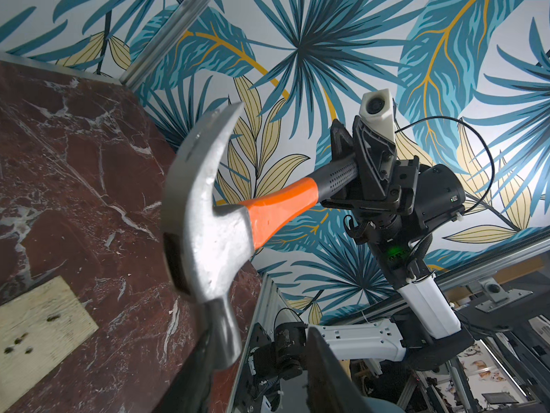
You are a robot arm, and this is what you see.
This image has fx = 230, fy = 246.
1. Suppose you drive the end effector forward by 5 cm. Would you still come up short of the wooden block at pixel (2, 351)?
yep
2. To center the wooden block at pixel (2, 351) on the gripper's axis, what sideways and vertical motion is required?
left by 24.4 cm, then down by 12.7 cm
